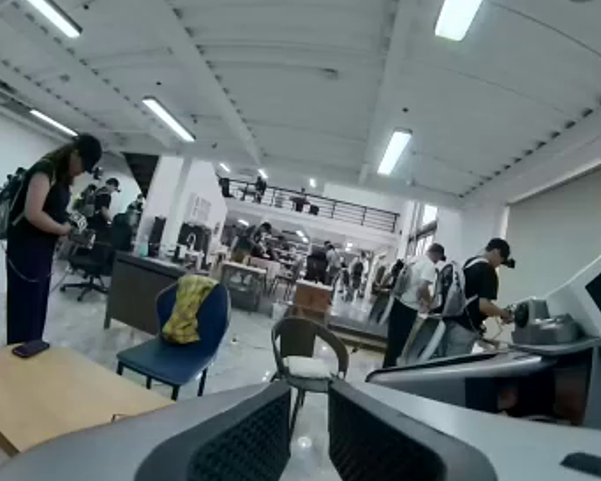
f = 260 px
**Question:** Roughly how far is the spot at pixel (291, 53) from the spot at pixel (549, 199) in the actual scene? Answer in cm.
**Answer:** 338.3 cm

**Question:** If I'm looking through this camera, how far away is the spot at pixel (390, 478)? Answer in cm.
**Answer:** 6.4 cm

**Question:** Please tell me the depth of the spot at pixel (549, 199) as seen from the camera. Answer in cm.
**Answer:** 251.6 cm

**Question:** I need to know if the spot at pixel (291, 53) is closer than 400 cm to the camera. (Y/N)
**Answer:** Y

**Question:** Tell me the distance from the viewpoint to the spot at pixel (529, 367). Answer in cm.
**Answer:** 9.7 cm

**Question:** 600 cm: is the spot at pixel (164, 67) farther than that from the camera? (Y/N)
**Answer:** N

